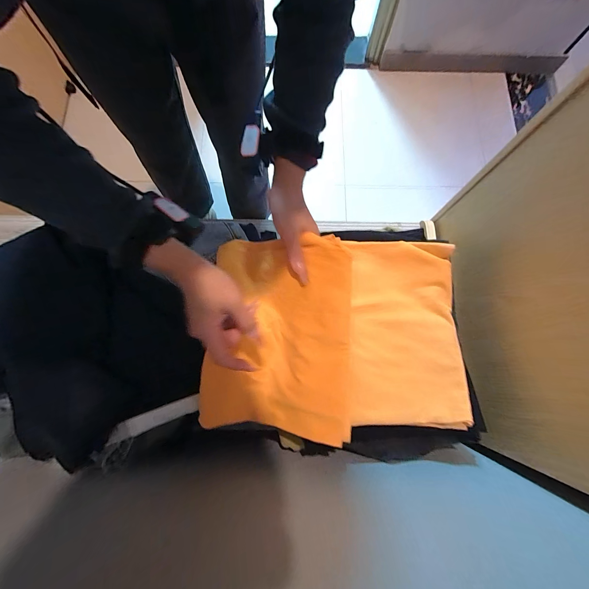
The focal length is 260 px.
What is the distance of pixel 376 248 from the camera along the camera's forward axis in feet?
1.274

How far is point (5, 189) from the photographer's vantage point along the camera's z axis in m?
0.229

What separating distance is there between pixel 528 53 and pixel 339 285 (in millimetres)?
1692

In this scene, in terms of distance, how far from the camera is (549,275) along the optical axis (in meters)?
0.319

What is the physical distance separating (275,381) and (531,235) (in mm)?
389

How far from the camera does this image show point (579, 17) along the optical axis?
40.93 inches

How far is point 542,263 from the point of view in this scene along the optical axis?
0.327 metres

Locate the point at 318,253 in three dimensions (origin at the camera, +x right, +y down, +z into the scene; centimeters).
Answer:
(3.1, -5.3, 34.3)

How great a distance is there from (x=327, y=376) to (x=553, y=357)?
26.9 cm

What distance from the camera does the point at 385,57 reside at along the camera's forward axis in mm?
1137

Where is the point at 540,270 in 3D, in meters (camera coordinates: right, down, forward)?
(0.310, -0.030, 0.330)

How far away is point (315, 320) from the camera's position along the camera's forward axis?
35.0 centimetres

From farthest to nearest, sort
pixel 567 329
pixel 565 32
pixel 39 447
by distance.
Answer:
pixel 565 32, pixel 39 447, pixel 567 329

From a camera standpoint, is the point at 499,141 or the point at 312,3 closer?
the point at 312,3

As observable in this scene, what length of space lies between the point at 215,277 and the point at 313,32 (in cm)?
28.3

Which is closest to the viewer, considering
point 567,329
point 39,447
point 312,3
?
point 312,3

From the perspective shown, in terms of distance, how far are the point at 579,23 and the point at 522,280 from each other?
152.4 centimetres

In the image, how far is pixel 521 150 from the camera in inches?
13.31

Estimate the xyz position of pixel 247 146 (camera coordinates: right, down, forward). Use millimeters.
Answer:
(-60, -190, 336)

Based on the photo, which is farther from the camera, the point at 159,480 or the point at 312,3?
the point at 159,480

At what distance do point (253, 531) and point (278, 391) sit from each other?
0.207 meters

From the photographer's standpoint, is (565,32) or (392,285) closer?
(392,285)

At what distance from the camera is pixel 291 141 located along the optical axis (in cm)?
33.6
